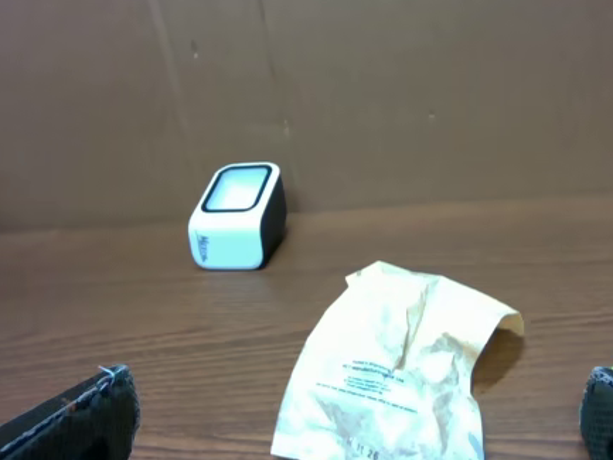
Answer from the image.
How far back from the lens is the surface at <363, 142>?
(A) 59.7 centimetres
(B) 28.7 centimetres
A

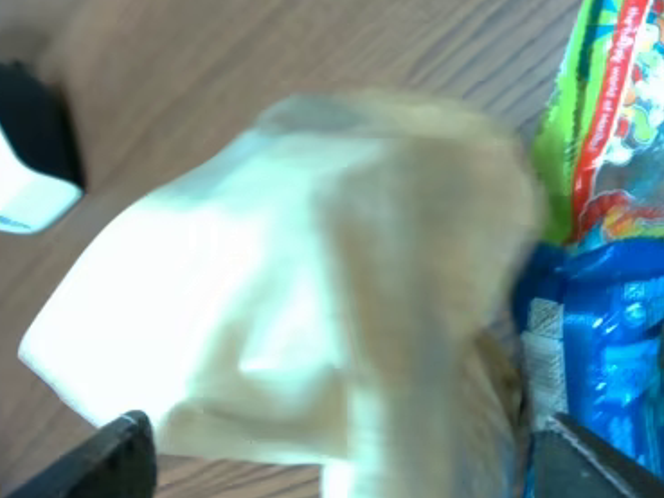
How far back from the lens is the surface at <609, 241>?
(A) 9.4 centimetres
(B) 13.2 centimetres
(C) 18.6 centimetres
C

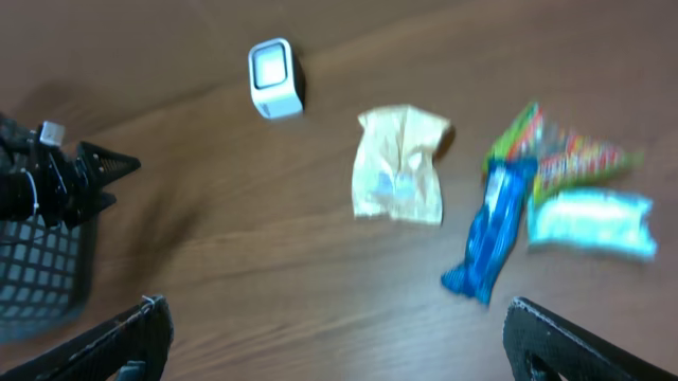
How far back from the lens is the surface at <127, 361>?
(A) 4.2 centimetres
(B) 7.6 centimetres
B

